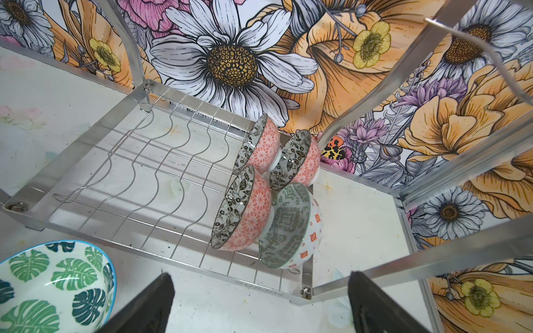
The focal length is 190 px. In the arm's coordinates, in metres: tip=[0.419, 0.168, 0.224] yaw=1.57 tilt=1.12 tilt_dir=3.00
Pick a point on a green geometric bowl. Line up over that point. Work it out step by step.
Green geometric bowl: at (285, 227)
Spot straight below the gripper: (216, 308)
Gap right in the image ≈ 0.097 m
Gap up in the image ≈ 0.105 m
Image right, in the arm's axes = (cos(yaw), sin(yaw)) = (cos(1.57), sin(1.57)) = (0.001, 1.000)
Image up, in the arm's axes = (-sin(yaw), cos(yaw)) = (-1.000, 0.001)
Move = gap right × image right + gap up × image up = 0.097 × (0.001, 1.000) + 0.105 × (-1.000, 0.001) = (-0.105, 0.097) m
New position = tip + move = (0.419, 0.168) + (-0.105, 0.097) = (0.314, 0.265) m
Distance to move = √((-0.105)² + 0.097²) = 0.143 m
Already lined up (within 0.02 m)? 0.143 ≥ 0.02, so no
